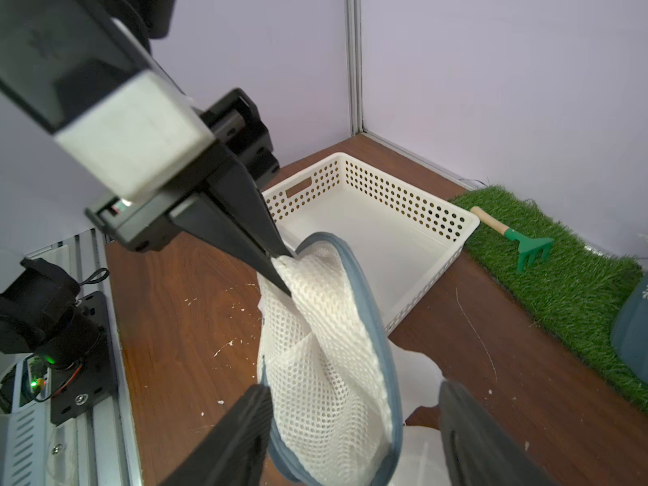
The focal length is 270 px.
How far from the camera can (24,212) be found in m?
0.60

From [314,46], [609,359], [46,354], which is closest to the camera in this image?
[609,359]

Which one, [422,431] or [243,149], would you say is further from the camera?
[422,431]

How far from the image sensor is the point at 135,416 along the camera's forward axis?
37.9 cm

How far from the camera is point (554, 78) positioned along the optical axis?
41.4 centimetres

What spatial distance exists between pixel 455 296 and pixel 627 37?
0.40 meters

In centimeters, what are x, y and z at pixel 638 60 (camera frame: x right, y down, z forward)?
(41.6, -22.7, 32.7)

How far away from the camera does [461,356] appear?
36.9cm

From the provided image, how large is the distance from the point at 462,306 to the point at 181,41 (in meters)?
0.71

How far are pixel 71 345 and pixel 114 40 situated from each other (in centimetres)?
48.8

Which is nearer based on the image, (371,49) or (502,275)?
(502,275)

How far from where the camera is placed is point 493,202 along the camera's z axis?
1.833ft

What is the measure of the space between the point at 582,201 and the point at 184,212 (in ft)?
2.01

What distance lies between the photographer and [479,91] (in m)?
0.53

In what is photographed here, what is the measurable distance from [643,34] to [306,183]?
0.58m

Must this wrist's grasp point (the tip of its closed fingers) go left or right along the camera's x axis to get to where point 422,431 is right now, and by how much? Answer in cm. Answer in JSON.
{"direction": "right", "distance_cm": 10.4}

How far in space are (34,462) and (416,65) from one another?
0.90 m

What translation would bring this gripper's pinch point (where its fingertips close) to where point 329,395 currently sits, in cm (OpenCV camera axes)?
(-0.3, 4.9, 9.6)

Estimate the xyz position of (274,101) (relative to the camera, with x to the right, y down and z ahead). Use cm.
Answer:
(-12.4, -34.5, 72.3)

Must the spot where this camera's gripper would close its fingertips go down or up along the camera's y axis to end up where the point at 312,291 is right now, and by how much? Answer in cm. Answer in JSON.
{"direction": "up", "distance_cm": 2.6}

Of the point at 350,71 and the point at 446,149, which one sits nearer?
the point at 446,149

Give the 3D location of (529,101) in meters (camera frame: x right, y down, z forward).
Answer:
(0.367, -0.235, 0.458)

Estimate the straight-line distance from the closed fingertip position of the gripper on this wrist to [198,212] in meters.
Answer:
0.12

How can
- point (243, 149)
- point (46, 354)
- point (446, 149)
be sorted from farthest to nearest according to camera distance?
point (446, 149), point (46, 354), point (243, 149)

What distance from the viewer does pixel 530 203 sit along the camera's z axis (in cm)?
52.8

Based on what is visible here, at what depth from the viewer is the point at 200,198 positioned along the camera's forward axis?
151 millimetres

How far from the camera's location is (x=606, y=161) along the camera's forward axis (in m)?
0.40
